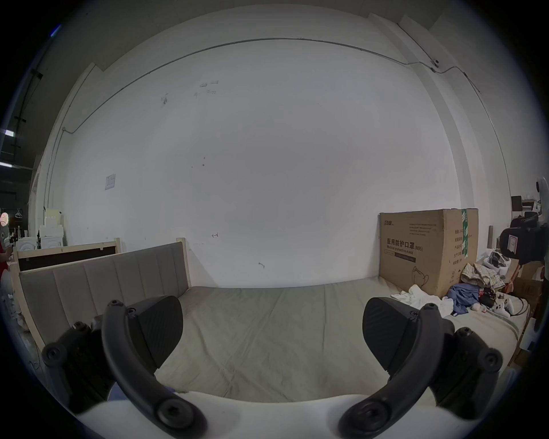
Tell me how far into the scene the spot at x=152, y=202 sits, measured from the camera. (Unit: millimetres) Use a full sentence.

The camera is separated from the spot at x=152, y=202 by 1149 millimetres.

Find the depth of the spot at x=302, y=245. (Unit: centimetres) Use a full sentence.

The distance between the lens and the spot at x=302, y=245 is 112.3 centimetres.

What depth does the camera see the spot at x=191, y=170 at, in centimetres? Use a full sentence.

From where the picture was taken, the spot at x=191, y=170 is about 114.7 centimetres away.

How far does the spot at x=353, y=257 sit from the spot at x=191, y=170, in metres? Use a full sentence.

From the spot at x=191, y=170 to the spot at x=353, y=257 it is 1.430 metres.

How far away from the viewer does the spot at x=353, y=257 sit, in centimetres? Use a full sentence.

The spot at x=353, y=257 has a depth from the camera of 111.2 centimetres.

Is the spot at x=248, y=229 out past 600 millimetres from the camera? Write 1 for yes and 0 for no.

1

